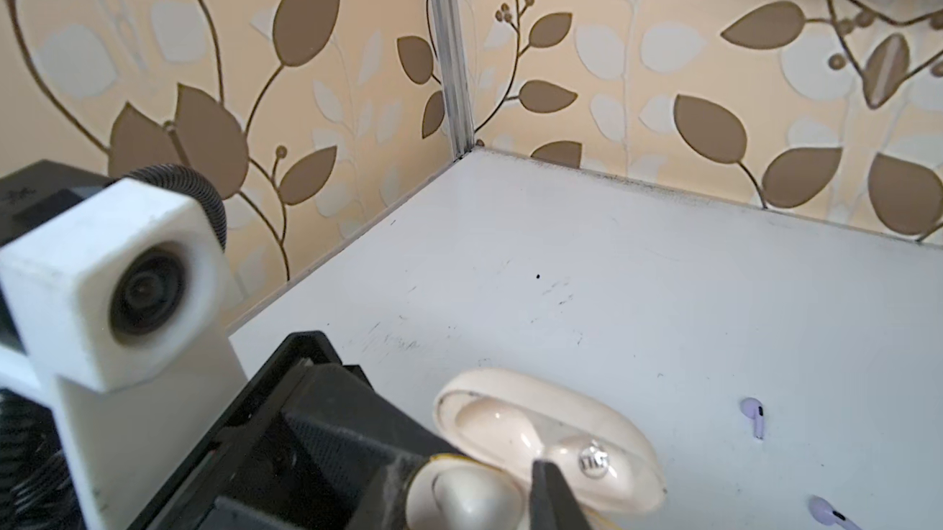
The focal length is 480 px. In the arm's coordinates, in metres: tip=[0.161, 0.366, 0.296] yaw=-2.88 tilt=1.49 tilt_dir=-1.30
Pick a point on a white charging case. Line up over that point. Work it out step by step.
White charging case: at (509, 418)
Where the gripper would land: (468, 523)
Gap right in the picture ≈ 0.011 m
Gap up in the picture ≈ 0.020 m
Picture right, in the arm's axes = (cos(yaw), sin(yaw)) = (cos(-2.88), sin(-2.88)) = (-0.966, -0.259)
Picture up, in the arm's axes = (-sin(yaw), cos(yaw)) = (0.259, -0.966)
Move = gap right · picture right + gap up · picture up = 0.011 · (-0.966, -0.259) + 0.020 · (0.259, -0.966) = (-0.005, -0.022) m
Target = tip + move = (0.161, 0.366) + (-0.005, -0.022) = (0.156, 0.344) m
Length of the move = √((-0.005)² + (-0.022)²) = 0.023 m
Already lined up (within 0.02 m)? 0.023 ≥ 0.02, so no
